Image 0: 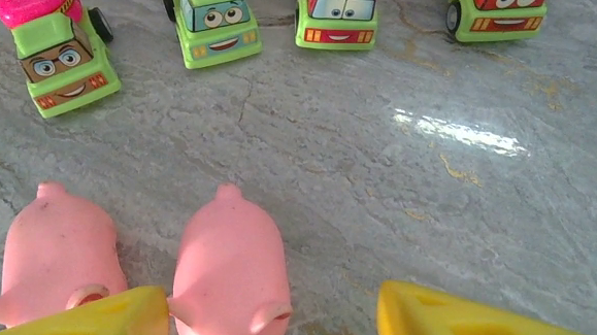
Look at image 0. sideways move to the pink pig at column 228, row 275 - 11 mm to the left.
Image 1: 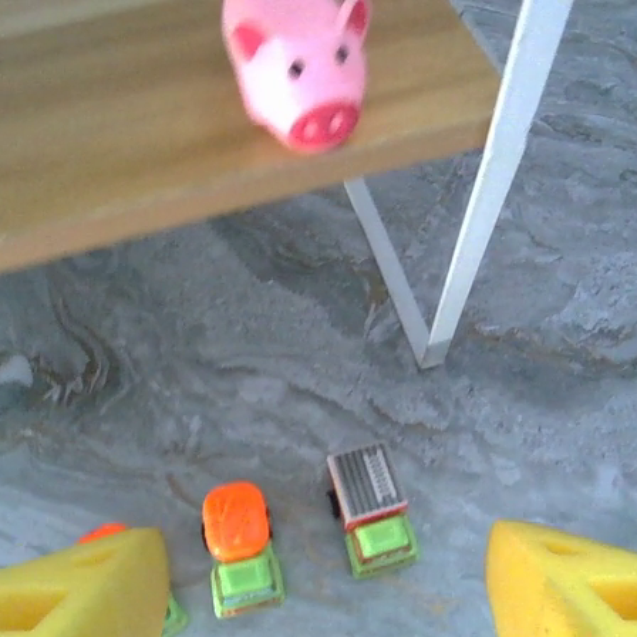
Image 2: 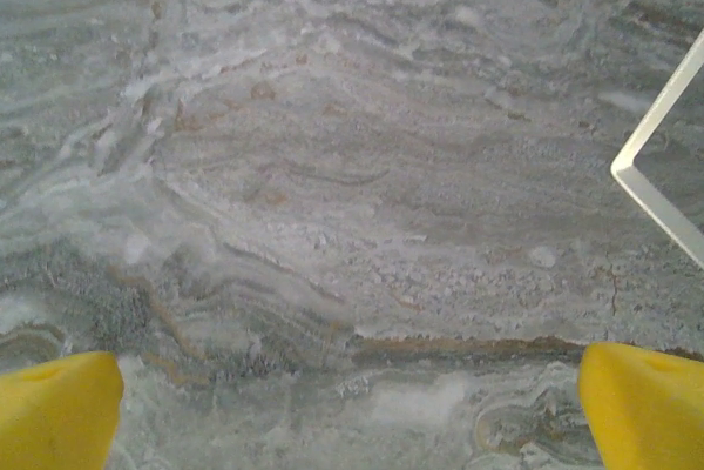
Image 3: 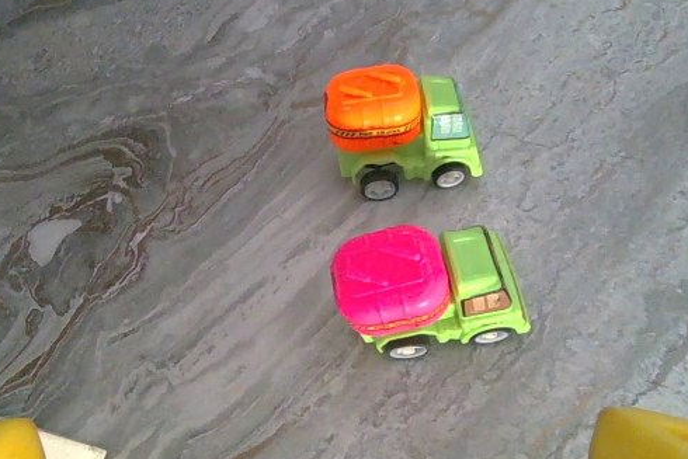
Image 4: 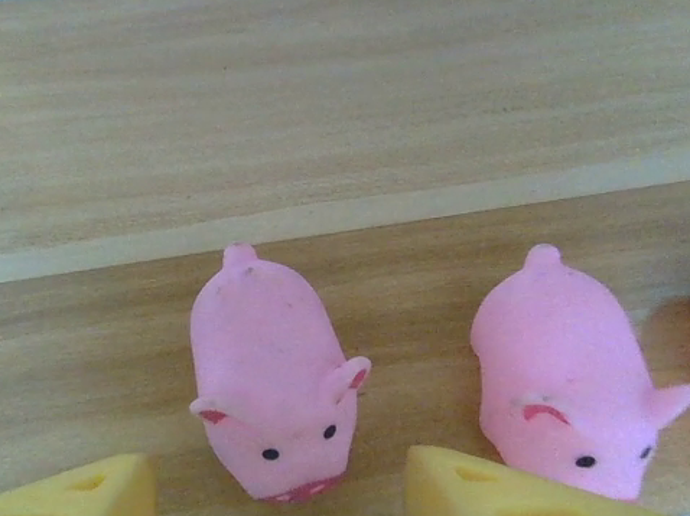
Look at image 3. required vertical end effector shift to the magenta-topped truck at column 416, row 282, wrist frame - 3 mm up.
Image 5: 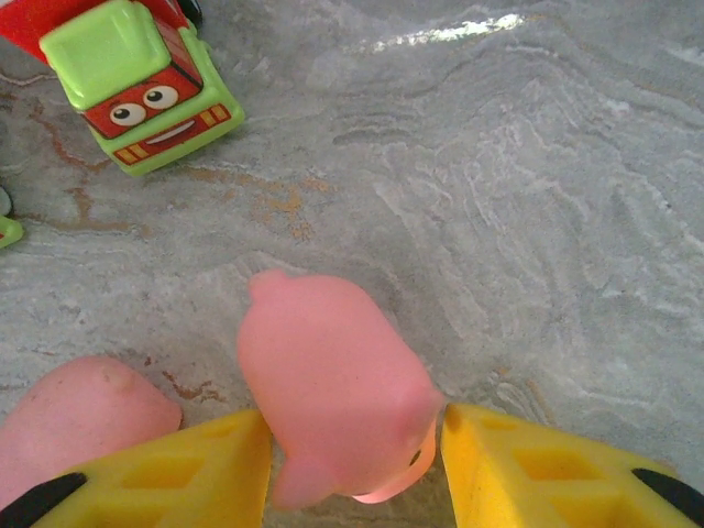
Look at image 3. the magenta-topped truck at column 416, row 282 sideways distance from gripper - 26 mm to the right.
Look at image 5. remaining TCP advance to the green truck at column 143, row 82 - 14 mm.
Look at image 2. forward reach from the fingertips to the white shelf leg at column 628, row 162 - 136 mm.
